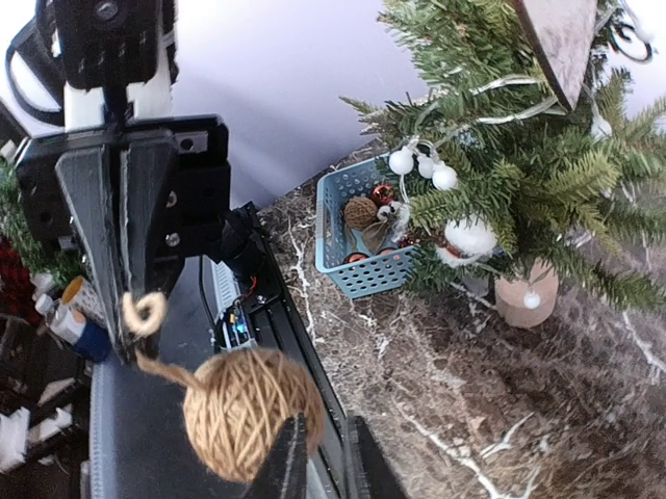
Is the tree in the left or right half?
right

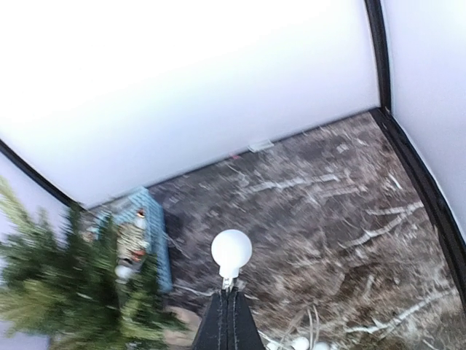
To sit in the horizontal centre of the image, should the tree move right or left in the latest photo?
right

